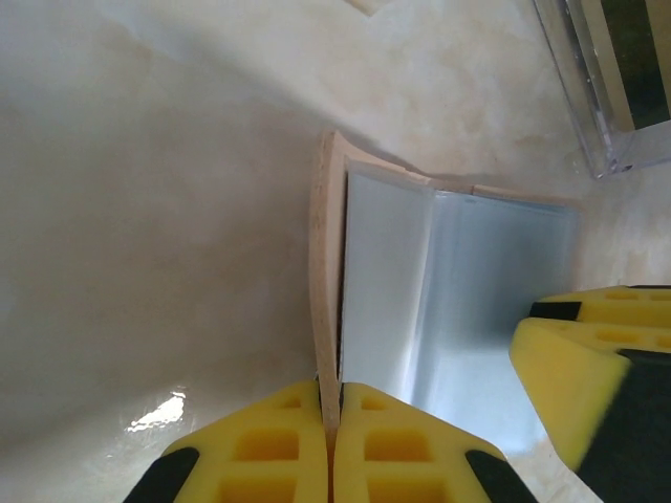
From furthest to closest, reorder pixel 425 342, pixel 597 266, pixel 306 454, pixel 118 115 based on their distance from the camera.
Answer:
pixel 597 266
pixel 425 342
pixel 118 115
pixel 306 454

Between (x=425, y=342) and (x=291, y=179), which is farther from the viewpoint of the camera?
(x=425, y=342)

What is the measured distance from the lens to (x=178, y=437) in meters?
0.106

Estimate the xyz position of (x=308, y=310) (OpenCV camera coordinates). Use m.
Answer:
(-0.006, 0.016, 0.122)

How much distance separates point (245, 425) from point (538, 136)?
0.543 feet

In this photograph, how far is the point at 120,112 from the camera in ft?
0.291

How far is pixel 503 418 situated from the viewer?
16.1 centimetres

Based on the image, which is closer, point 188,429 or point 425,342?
point 188,429

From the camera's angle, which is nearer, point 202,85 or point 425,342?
point 202,85

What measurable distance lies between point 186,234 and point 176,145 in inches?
0.83

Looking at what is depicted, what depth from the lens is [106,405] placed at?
9.5cm

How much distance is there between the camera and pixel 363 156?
12.3cm

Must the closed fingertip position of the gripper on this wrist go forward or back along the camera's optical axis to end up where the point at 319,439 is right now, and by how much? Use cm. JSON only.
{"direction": "back", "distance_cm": 2.8}

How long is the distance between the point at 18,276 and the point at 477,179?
143 millimetres

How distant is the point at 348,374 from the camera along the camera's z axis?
4.88 inches

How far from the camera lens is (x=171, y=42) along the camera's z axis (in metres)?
0.092

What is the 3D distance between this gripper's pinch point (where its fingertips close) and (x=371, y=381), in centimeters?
3.9

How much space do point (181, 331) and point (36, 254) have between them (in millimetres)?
36

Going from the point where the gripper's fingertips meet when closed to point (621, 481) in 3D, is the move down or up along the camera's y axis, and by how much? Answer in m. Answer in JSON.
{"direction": "down", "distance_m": 0.022}

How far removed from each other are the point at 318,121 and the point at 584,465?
4.57 inches

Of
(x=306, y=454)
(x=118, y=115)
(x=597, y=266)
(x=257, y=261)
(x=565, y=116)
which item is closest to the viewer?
(x=306, y=454)

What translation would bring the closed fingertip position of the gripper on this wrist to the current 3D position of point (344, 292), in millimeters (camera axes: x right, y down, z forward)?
(4, -23, 24)

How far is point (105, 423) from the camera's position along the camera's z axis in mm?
96

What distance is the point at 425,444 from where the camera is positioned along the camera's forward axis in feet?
0.219

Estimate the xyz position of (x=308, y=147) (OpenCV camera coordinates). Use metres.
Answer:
(-0.006, -0.030, 0.115)

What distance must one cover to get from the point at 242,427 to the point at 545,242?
135mm

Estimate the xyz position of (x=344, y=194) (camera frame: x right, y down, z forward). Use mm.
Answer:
(4, -17, 117)
